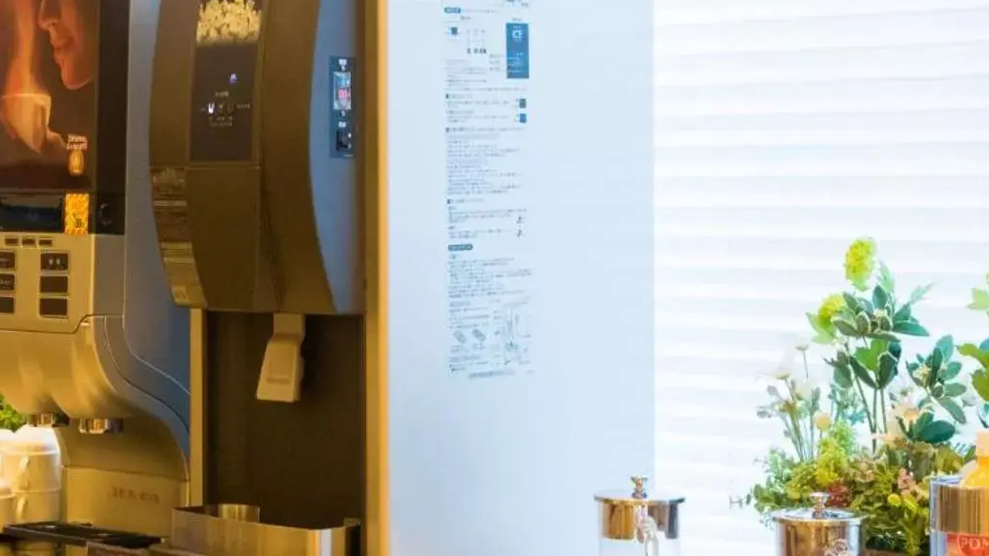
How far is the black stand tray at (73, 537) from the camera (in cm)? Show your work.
Edges: (5, 530), (160, 538)
Physical size: about 19.4 cm
Apparent size = sqrt((160 - 5)^2 + (538 - 530)^2) = 155 px
Focal length: about 2100 px
Distance from the camera = focal length * physical size / apparent size = 2100 * 19.4 / 155 = 262.8 cm
